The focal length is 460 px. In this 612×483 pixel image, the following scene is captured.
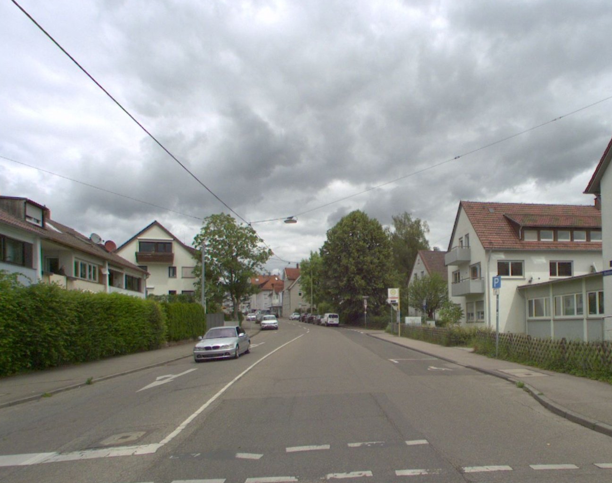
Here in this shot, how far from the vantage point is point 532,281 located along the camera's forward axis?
103ft

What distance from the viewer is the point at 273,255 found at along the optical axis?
53861 millimetres

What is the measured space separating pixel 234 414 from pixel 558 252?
31.7 metres

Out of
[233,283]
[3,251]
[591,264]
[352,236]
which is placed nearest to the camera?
[3,251]

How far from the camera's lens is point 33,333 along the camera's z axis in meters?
15.7

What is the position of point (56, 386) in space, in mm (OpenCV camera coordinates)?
(-6558, 3889, 13009)

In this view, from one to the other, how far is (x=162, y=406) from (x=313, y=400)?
292 cm

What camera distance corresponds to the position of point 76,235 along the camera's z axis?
4291cm

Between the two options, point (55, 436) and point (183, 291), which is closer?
point (55, 436)

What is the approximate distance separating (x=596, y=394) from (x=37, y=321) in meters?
16.1

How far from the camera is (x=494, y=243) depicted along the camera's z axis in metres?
32.1

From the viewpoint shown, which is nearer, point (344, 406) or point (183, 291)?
point (344, 406)

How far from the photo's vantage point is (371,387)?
953 cm

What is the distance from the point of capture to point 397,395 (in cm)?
831

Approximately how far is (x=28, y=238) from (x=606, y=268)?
2813cm

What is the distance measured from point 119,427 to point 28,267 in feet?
73.9

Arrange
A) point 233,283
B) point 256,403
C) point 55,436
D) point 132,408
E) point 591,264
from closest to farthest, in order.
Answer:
point 55,436 → point 256,403 → point 132,408 → point 591,264 → point 233,283

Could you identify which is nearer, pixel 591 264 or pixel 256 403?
pixel 256 403

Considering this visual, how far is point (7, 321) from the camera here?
48.5 feet

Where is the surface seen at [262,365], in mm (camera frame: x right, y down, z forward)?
(-1400, 4110, 15364)

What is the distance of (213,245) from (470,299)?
94.1 feet

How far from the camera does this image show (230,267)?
167ft

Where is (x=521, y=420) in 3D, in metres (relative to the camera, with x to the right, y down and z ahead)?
(3.14, 2.54, 5.98)
